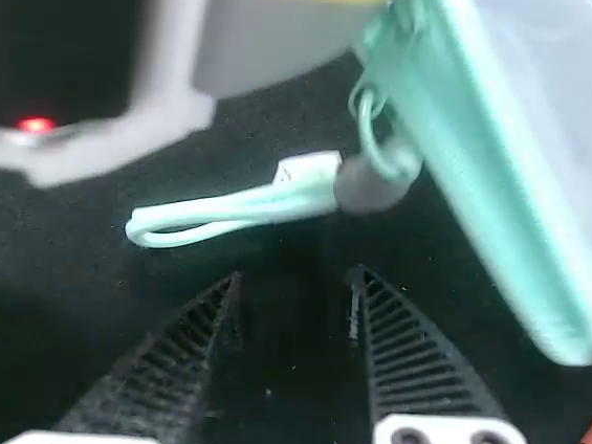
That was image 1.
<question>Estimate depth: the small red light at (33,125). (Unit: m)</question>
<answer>approximately 0.204 m</answer>
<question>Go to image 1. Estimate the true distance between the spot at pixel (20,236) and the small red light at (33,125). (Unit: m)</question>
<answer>approximately 0.050 m</answer>
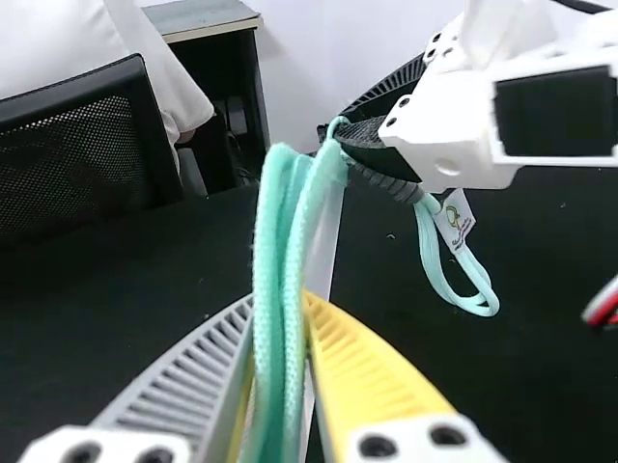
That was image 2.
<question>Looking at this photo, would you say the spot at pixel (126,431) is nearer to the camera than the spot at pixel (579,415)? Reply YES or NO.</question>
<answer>YES</answer>
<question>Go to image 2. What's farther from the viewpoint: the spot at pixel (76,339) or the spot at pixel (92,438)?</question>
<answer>the spot at pixel (76,339)</answer>
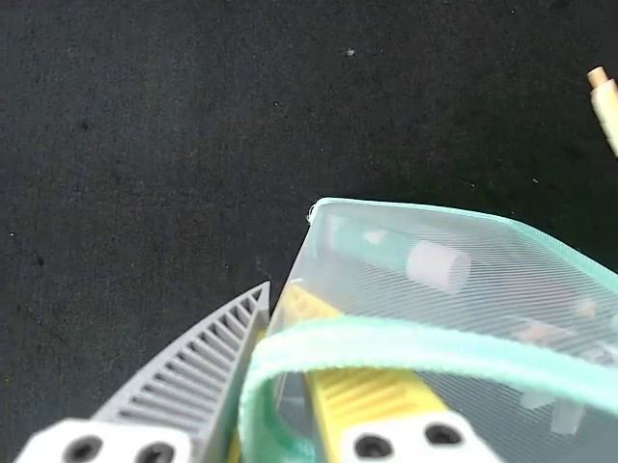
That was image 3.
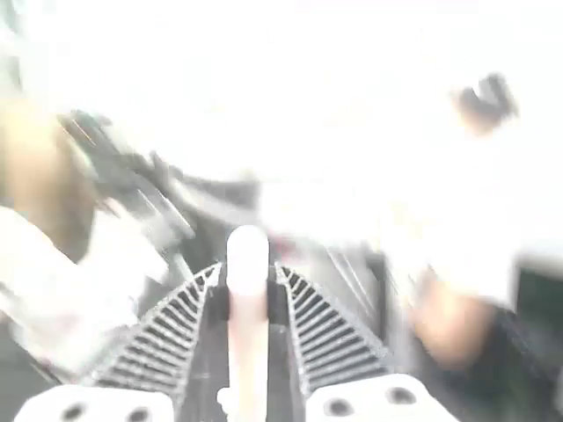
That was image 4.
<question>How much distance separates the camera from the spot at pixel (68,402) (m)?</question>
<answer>approximately 0.071 m</answer>
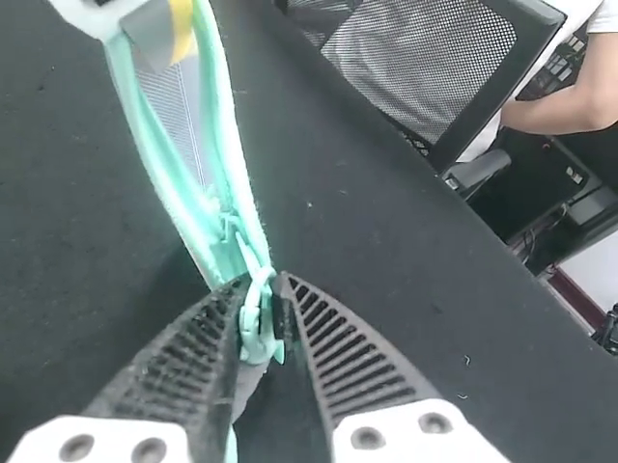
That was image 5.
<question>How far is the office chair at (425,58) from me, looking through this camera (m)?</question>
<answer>approximately 0.611 m</answer>
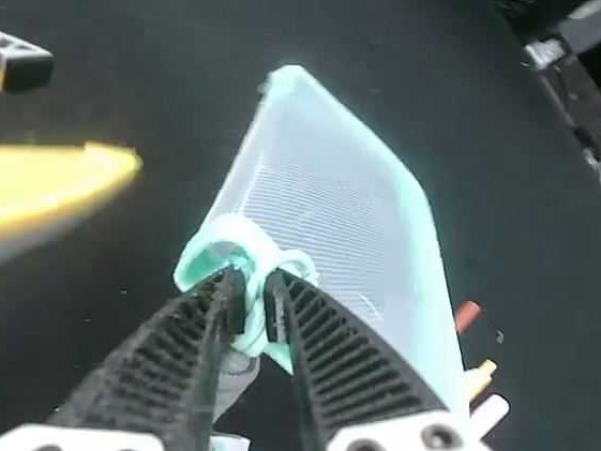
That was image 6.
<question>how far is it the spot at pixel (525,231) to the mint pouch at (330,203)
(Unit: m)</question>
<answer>approximately 0.168 m</answer>
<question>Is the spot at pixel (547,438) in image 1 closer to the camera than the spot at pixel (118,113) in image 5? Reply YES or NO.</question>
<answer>YES</answer>
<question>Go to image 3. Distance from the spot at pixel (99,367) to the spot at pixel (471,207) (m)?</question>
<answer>approximately 0.206 m</answer>
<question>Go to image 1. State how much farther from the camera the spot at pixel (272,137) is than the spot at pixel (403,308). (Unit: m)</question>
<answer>approximately 0.101 m</answer>
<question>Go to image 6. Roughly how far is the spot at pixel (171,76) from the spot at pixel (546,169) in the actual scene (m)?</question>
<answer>approximately 0.290 m</answer>
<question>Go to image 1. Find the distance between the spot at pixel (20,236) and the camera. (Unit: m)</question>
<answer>approximately 0.187 m</answer>
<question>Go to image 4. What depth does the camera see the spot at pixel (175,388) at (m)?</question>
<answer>approximately 0.080 m</answer>
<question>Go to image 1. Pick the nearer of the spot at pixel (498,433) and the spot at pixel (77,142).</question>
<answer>the spot at pixel (498,433)</answer>
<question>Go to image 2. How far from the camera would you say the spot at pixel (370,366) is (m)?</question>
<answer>approximately 0.094 m</answer>
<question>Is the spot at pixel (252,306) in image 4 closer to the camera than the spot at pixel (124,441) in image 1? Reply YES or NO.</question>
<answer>NO</answer>
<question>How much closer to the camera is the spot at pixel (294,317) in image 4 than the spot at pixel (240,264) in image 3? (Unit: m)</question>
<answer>0.125 m</answer>
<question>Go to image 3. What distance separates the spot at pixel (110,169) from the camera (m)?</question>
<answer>approximately 0.227 m</answer>
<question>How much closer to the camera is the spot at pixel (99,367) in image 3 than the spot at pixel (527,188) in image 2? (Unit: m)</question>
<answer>0.243 m</answer>
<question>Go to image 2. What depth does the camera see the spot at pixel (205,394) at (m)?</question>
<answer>approximately 0.087 m</answer>
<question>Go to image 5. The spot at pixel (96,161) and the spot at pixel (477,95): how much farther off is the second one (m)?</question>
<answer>approximately 0.230 m</answer>
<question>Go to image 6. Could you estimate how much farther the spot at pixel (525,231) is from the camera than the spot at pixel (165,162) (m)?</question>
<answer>approximately 0.077 m</answer>
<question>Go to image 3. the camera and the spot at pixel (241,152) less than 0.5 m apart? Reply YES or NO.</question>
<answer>YES</answer>
